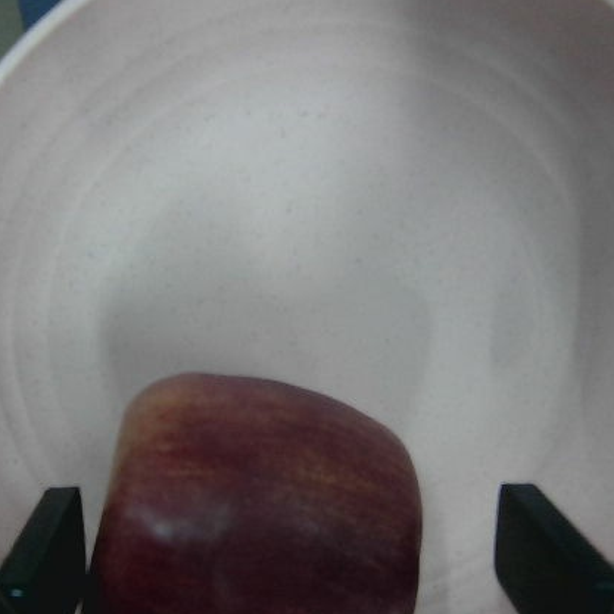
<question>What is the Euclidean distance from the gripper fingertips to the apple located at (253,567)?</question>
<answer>1.7 inches</answer>
